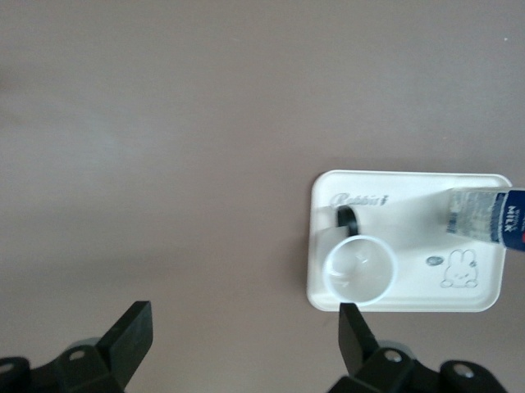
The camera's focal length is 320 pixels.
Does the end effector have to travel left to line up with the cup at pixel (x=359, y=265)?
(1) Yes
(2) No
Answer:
(2) No
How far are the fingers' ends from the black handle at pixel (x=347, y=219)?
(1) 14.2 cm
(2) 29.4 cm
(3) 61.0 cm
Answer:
(2) 29.4 cm
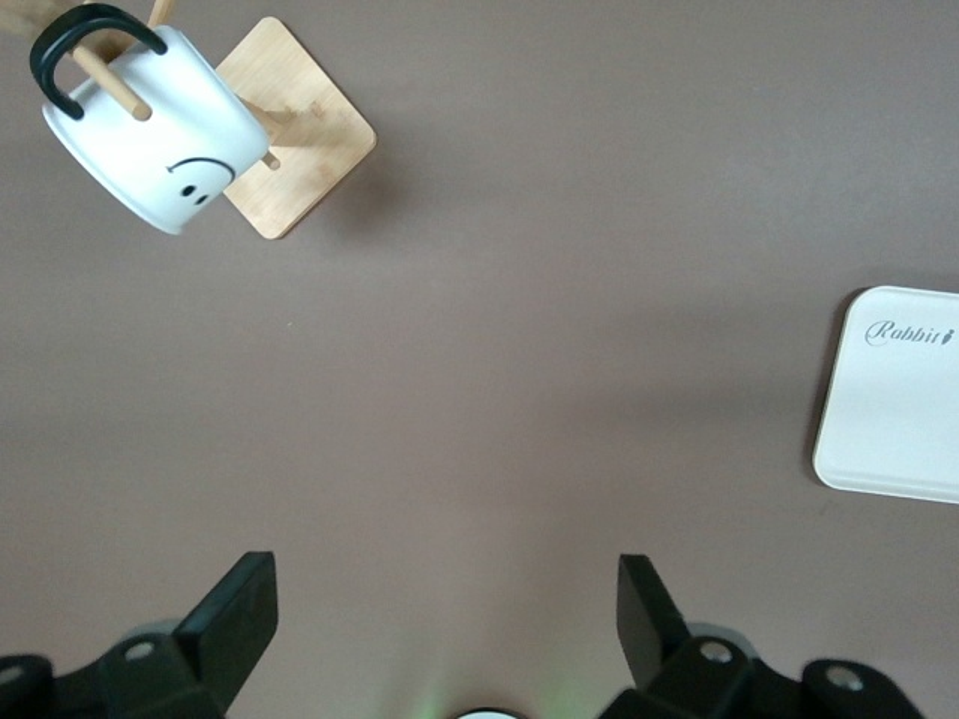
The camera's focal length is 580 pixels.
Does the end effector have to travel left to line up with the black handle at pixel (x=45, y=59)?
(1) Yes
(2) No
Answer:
(1) Yes
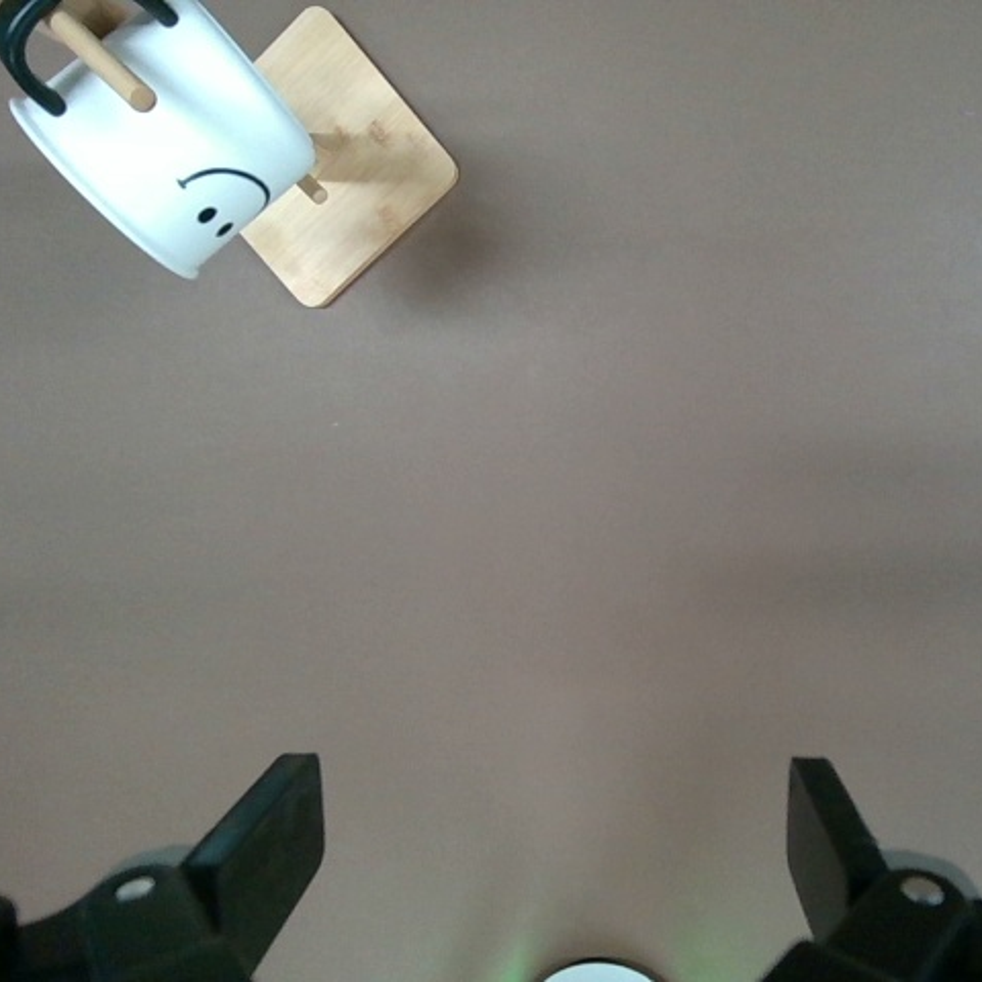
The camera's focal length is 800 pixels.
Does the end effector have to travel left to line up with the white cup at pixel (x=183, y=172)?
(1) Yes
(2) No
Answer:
(1) Yes
